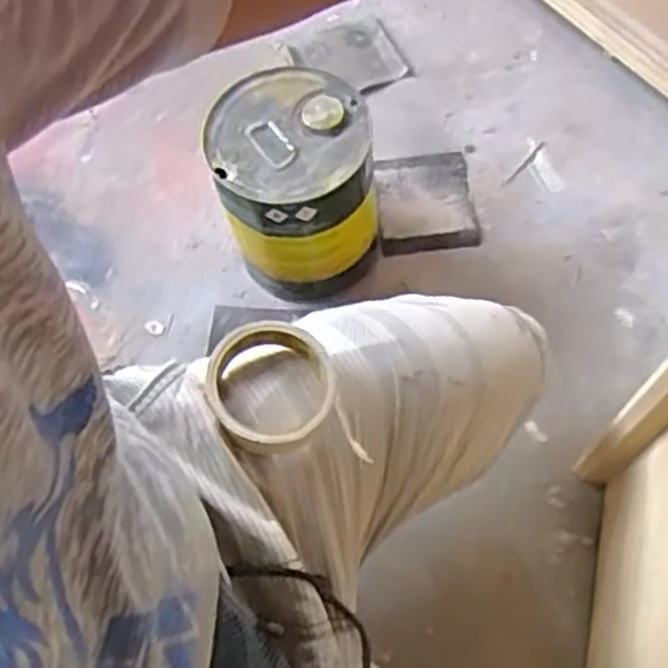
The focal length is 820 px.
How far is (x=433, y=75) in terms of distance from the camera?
1.03 m

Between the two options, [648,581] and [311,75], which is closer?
[648,581]

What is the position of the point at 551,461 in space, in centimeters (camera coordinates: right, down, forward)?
(22.5, 13.2, 83.1)

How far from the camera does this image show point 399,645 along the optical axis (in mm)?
775

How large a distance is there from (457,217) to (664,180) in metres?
0.26

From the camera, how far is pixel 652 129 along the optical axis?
1.00m

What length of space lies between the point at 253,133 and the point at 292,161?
49mm

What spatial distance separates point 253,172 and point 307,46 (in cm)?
37.0

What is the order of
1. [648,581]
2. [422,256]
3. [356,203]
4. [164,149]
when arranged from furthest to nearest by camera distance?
[164,149] → [422,256] → [356,203] → [648,581]

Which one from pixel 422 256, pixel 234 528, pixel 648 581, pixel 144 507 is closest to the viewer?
pixel 144 507

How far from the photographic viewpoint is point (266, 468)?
56.1 centimetres

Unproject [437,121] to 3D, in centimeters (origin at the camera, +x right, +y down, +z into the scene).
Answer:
(13.0, -26.6, 102.0)

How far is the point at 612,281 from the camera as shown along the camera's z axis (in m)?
0.93

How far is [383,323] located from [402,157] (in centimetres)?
44.0

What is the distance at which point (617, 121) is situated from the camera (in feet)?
3.30

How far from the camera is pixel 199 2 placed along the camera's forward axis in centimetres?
29.0

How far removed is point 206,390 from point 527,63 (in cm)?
72.9

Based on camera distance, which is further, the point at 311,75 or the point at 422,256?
the point at 422,256

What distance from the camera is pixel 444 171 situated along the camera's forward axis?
3.310 feet

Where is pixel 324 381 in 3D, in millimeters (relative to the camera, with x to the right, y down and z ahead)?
(-6, 33, 576)

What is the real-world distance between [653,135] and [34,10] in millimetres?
895

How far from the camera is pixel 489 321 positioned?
2.207ft

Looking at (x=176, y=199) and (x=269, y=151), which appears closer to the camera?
(x=269, y=151)
